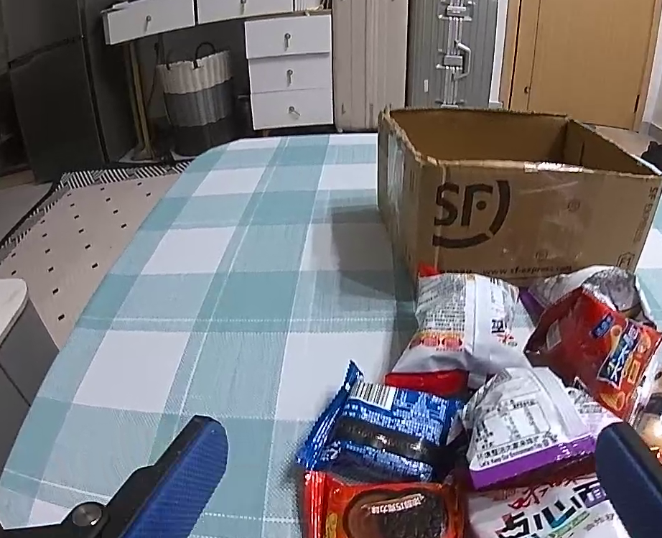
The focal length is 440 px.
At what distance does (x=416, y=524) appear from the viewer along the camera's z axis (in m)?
0.18

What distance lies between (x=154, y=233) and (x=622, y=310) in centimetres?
47.4

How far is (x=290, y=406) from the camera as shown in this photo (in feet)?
0.92

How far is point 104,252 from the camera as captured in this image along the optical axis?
4.748ft

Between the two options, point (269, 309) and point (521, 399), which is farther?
point (269, 309)

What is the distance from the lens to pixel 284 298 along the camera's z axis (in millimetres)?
373

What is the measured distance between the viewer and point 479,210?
1.011ft

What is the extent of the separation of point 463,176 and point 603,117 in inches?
110.41

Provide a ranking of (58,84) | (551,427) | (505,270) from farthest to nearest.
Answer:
(58,84), (505,270), (551,427)

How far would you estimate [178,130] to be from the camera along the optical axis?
206.5cm

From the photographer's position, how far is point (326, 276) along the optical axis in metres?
0.40

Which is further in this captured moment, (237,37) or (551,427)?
(237,37)

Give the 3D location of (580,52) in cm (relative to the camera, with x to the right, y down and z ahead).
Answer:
(144.0, -135.7, 214.0)

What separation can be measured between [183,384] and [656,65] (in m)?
3.14

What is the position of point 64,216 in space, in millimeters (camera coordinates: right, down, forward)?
(-1220, -247, 1729)

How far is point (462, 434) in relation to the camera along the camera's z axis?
228 millimetres

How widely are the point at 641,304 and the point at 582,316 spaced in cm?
9.3

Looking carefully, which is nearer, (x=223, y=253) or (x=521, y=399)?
(x=521, y=399)

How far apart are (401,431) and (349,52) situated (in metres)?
1.91

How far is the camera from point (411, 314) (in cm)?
34.8

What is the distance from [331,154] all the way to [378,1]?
1421mm

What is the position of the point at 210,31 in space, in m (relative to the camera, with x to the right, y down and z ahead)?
(-0.634, -1.148, 1.884)

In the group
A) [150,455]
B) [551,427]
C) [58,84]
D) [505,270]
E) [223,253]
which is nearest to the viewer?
[551,427]
